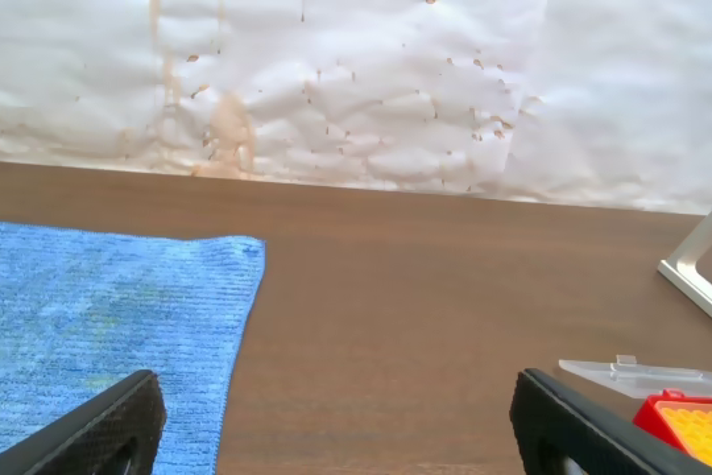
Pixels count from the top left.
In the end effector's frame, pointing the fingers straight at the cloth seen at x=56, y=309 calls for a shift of 23.6 cm left and 13.3 cm down.
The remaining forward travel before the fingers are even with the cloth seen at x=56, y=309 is 20.0 cm.
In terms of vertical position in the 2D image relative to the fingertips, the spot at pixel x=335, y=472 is further down.
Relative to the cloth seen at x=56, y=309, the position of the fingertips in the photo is lower.
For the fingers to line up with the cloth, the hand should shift 23.6 cm left.
